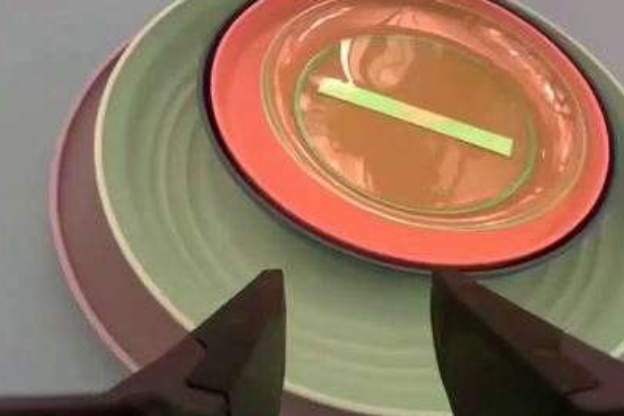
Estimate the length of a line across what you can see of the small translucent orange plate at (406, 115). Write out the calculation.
Real span: about 18.2 cm
Opposite edges: (216, 52), (602, 190)
Span in pixels = sqrt((602 - 216)^2 + (190 - 52)^2) = 410 px
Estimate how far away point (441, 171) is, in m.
0.24
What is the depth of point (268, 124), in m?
0.23
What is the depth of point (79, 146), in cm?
23.5
